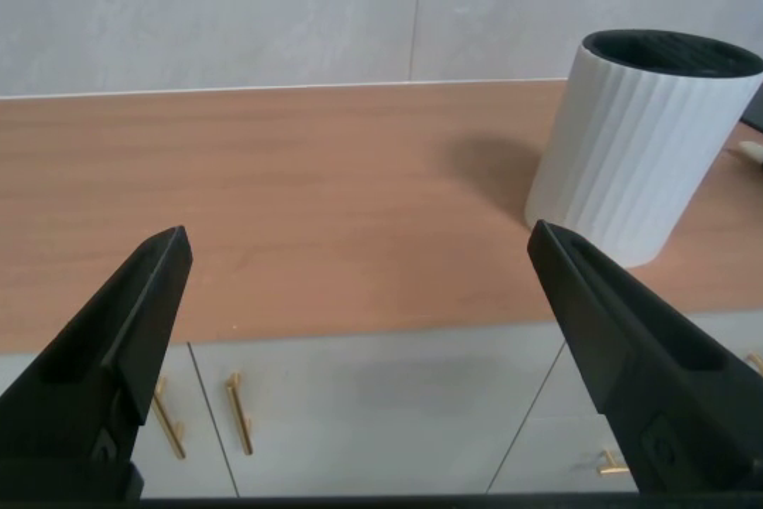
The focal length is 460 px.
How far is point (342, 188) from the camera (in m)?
0.60
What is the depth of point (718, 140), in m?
0.40
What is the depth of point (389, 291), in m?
0.46
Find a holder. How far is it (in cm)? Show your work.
Pixel: (642, 142)
Opposite edges: (563, 102), (708, 168)
Apparent size = √((708 - 563)² + (168 - 102)²) = 159 px
Actual size ≈ 14.1 cm
Distance = focal length · actual size / apparent size = 460 · 14.1 / 159 = 40.8 cm
